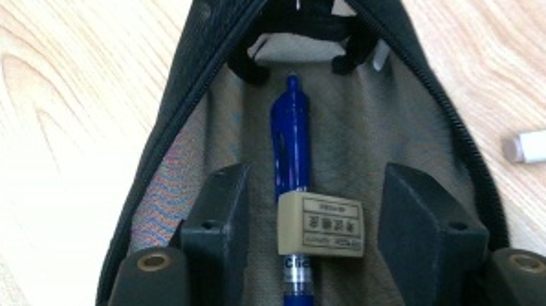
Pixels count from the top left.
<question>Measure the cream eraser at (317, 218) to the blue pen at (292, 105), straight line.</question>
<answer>2.1 in</answer>
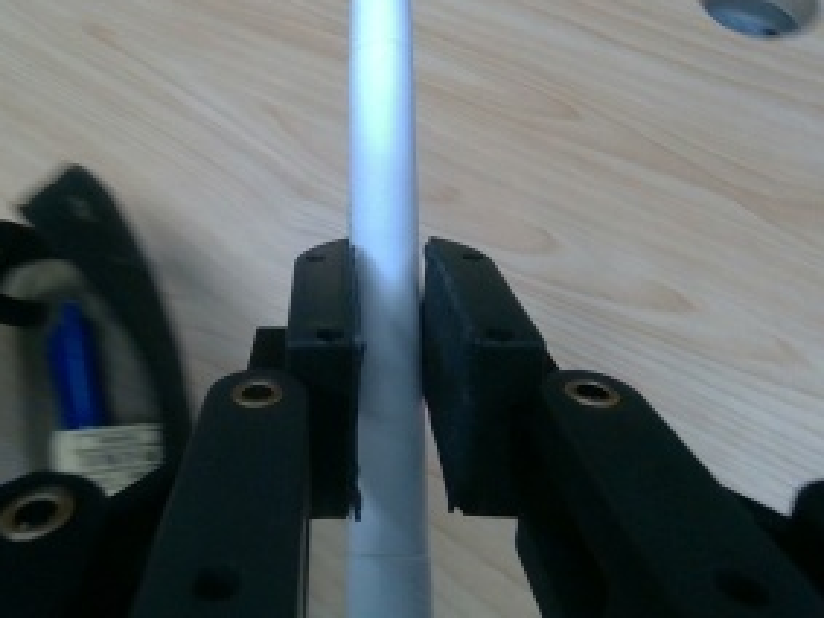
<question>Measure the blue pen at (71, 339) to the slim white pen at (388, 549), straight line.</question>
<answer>7.1 in</answer>
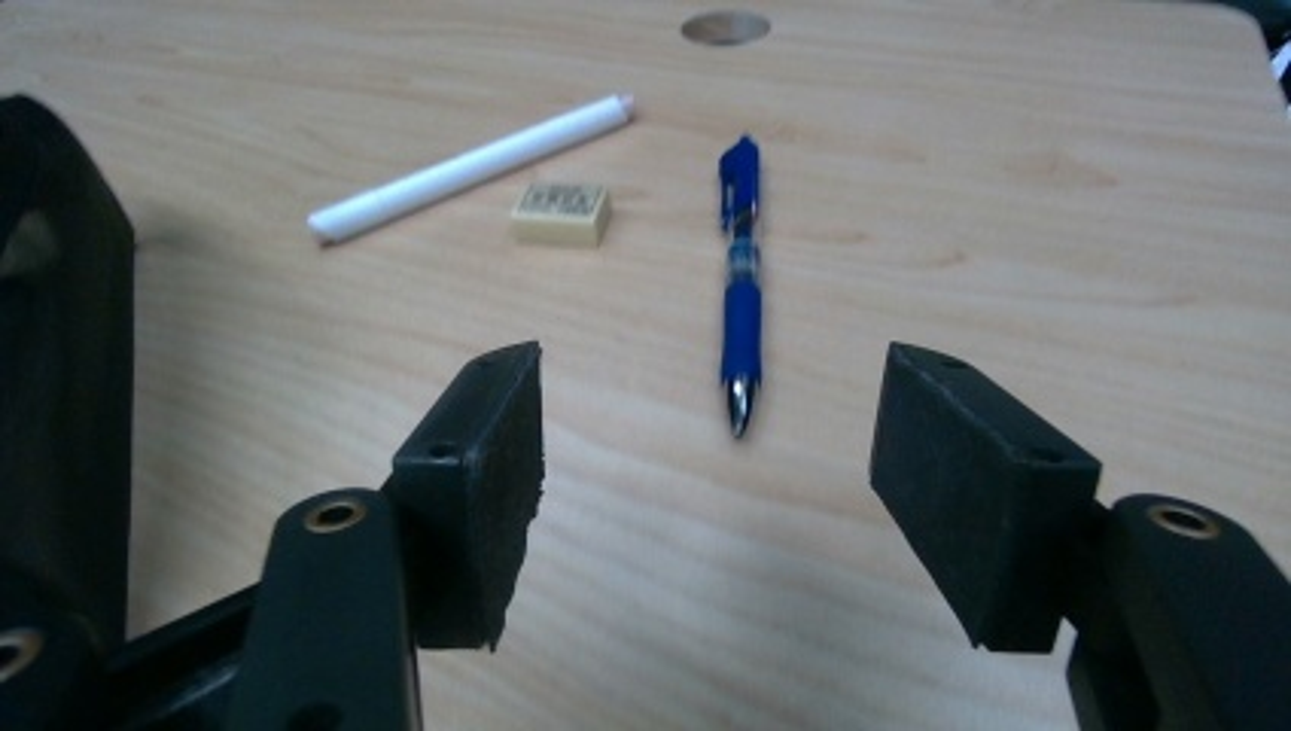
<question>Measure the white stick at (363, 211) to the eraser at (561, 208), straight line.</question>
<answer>3.1 in</answer>
